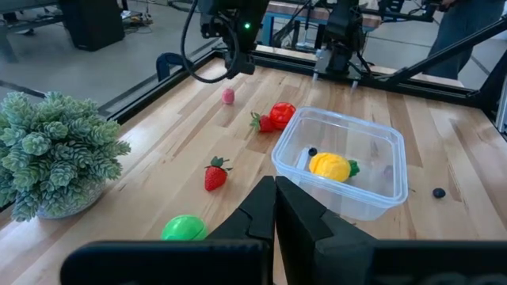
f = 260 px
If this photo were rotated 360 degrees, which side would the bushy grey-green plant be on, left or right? left
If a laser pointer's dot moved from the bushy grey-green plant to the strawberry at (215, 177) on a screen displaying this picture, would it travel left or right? right
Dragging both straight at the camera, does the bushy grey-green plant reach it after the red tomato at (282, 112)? no
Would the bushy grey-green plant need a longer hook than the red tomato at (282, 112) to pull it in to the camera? no
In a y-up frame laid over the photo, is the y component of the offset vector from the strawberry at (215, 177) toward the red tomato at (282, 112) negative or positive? positive
